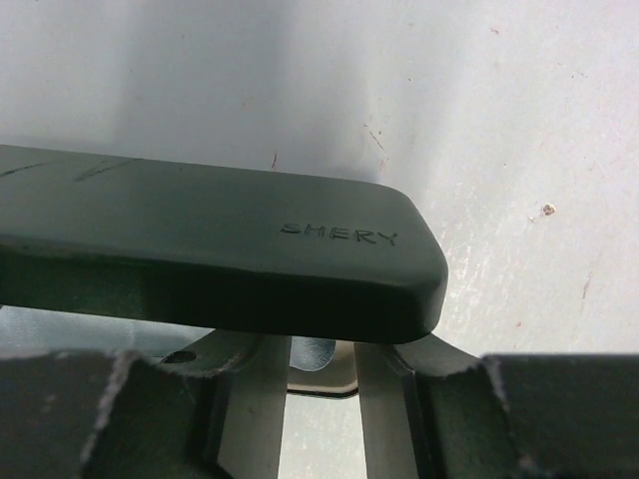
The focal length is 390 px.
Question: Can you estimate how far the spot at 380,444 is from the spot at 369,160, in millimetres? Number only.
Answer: 98

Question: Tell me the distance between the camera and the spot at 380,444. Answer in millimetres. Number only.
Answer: 74

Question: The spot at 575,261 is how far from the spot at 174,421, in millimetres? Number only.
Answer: 157

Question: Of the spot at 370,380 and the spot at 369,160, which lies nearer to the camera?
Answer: spot at 370,380

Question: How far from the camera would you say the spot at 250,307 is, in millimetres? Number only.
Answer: 72

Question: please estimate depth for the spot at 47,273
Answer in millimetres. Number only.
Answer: 71

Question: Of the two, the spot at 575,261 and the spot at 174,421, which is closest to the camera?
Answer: spot at 174,421

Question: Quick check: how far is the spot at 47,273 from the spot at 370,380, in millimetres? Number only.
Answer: 68

